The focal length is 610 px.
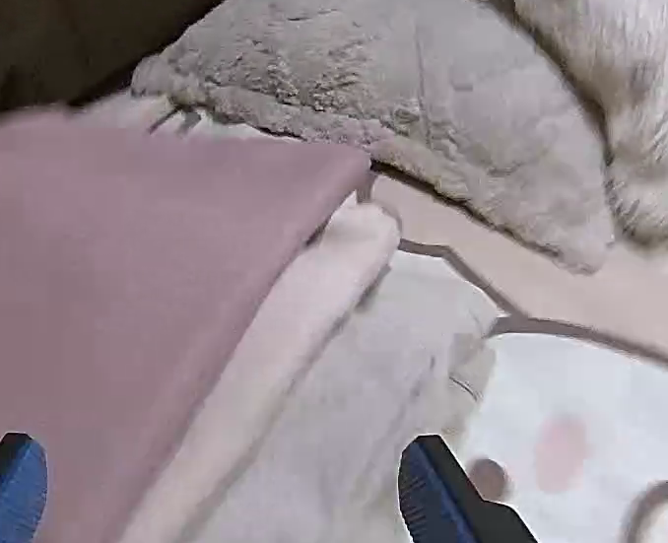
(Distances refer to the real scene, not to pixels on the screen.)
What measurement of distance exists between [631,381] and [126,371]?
0.902ft

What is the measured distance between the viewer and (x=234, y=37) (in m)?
0.497

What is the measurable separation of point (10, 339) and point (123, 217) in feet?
0.246

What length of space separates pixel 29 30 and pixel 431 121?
32.0 centimetres

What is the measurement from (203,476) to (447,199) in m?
0.299

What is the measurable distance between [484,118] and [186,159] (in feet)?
0.733

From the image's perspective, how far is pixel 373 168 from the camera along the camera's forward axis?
46.4cm

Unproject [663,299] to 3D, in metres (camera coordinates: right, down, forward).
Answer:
(0.221, 0.017, 0.360)

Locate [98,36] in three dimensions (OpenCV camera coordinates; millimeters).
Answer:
(-200, -209, 474)

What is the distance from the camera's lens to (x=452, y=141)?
0.426 metres

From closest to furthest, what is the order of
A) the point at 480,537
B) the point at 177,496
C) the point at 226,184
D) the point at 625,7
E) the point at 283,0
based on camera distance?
the point at 480,537 < the point at 177,496 < the point at 226,184 < the point at 625,7 < the point at 283,0

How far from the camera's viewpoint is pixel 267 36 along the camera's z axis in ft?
1.583

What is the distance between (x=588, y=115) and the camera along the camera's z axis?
0.414 m

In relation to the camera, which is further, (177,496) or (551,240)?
(551,240)

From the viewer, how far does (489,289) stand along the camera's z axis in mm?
379

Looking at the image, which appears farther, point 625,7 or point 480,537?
point 625,7

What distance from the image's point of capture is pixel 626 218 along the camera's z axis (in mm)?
392

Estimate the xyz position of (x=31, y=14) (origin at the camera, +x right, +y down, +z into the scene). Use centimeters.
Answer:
(-23.4, -21.0, 40.9)

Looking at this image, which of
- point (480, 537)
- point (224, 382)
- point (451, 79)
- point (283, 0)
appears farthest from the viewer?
point (283, 0)

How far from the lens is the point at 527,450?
29.8 centimetres

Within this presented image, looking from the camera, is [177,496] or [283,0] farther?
[283,0]

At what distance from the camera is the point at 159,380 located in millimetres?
215

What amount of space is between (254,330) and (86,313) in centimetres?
7.1
